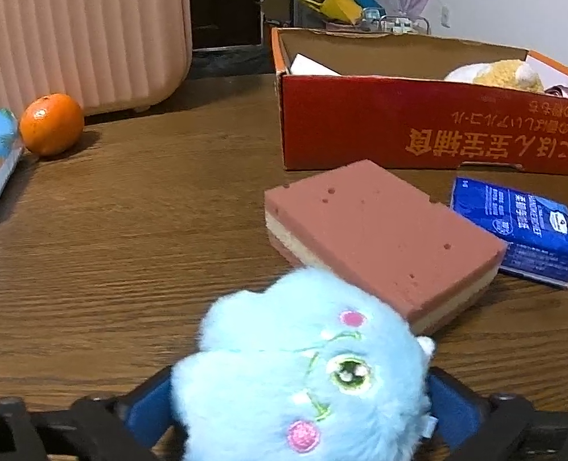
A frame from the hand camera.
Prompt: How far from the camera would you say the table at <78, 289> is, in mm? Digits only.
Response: 206

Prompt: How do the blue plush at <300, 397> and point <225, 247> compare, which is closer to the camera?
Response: blue plush at <300, 397>

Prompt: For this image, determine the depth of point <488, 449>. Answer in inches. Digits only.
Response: 2.7

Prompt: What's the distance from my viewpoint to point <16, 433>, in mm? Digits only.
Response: 70

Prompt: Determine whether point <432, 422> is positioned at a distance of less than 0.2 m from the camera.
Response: Yes.

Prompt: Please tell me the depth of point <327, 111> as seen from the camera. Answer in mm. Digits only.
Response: 271

